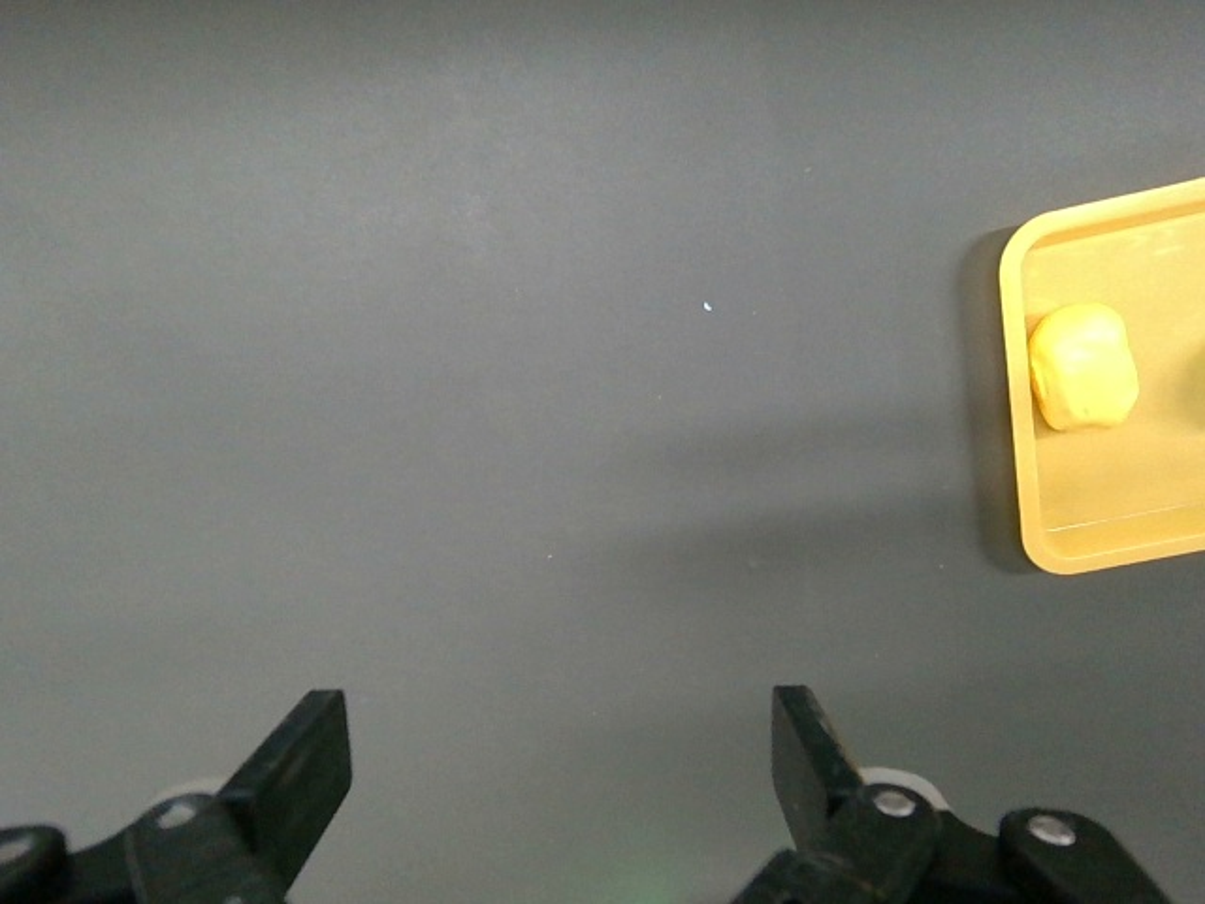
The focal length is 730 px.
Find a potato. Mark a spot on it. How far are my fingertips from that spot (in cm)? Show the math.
Where the fingertips would meet: pixel (562, 736), depth ≈ 16.4 cm
Potato: pixel (1083, 368), depth ≈ 48.6 cm
Ahead = object depth - fingertip depth = 48.6 - 16.4 = 32.2 cm
Right of the fingertips ≈ 33.0 cm
Down from the fingertips ≈ -12.4 cm
Distance = √(ahead² + right² + down²) = √(32.2² + 33.0² + (-12.4)²) = 47.7 cm
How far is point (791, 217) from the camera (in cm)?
51.0
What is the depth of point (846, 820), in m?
0.104
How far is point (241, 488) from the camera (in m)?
0.569
